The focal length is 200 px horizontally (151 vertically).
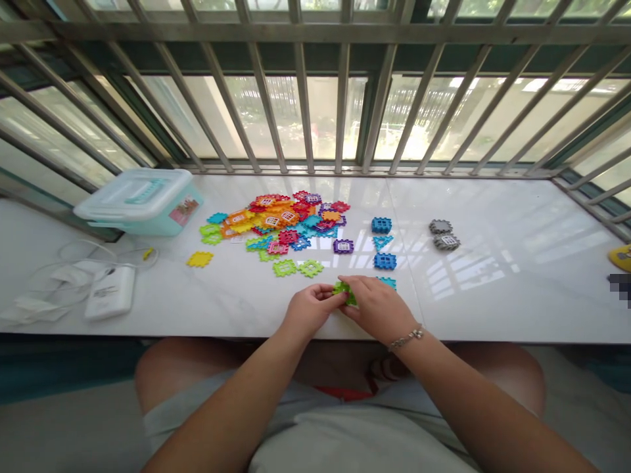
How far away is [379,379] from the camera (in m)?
0.73

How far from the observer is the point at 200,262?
0.53m

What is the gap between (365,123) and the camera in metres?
0.63

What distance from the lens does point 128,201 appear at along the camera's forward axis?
532mm

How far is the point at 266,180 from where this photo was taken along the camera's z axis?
788 mm

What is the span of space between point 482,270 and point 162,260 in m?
1.47

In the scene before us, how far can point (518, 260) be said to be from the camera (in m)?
0.89

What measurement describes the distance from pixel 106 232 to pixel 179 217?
191mm

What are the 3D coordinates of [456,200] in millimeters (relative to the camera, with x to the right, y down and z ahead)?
(615, -208, 844)

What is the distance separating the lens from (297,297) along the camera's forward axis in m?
0.38

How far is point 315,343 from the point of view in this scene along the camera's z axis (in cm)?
93.5

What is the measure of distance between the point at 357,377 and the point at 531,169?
3.930ft

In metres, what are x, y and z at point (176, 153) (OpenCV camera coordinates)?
(-0.513, -0.409, 0.810)

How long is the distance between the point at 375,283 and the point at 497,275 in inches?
41.71

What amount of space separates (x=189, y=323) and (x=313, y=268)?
288 millimetres

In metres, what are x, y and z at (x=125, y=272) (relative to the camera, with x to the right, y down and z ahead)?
(-0.436, 0.110, 0.503)

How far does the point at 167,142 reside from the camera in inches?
30.58
